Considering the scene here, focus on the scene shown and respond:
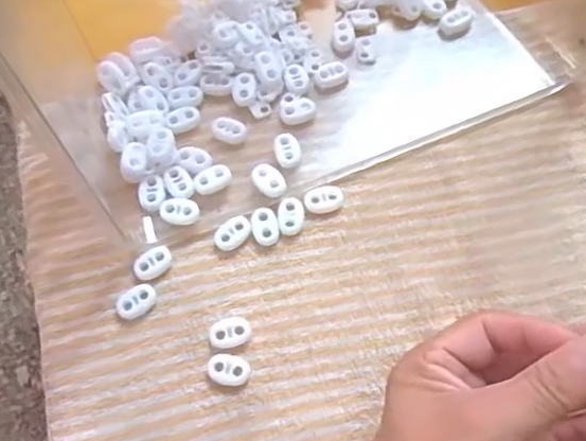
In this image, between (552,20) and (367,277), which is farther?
(552,20)

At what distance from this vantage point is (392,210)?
35.1cm

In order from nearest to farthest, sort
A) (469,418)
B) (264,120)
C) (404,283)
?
(469,418), (404,283), (264,120)

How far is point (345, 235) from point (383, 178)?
0.04 metres

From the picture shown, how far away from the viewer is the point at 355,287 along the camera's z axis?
336 mm

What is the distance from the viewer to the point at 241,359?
12.60 inches

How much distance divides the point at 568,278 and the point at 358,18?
0.21 meters

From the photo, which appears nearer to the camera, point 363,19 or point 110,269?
point 110,269

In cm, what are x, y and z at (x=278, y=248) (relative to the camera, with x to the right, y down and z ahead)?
(-0.9, 1.6, 34.5)

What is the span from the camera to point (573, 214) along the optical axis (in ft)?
1.14

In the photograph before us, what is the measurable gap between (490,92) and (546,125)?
0.04 meters

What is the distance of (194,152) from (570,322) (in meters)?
0.23

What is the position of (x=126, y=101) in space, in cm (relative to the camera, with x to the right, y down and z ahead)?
(-10.4, -7.5, 37.5)

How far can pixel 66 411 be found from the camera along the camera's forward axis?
314 millimetres

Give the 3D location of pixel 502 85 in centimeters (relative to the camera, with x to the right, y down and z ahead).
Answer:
(13.2, -8.5, 37.6)

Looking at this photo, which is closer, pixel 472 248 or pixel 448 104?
pixel 472 248

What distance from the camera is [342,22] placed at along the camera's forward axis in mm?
391

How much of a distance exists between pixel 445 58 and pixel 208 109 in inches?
6.17

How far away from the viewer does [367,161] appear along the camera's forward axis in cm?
36.2

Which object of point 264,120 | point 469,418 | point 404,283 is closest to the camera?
point 469,418

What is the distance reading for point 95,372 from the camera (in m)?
0.32

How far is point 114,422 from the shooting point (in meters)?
0.31

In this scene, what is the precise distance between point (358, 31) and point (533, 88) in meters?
0.12
